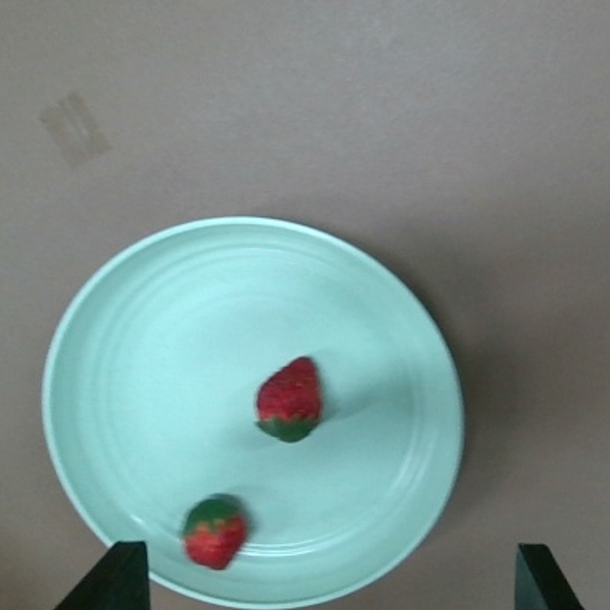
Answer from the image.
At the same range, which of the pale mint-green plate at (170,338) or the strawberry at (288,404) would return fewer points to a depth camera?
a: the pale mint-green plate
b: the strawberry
b: the strawberry
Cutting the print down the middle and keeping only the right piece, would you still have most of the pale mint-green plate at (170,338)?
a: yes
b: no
b: no
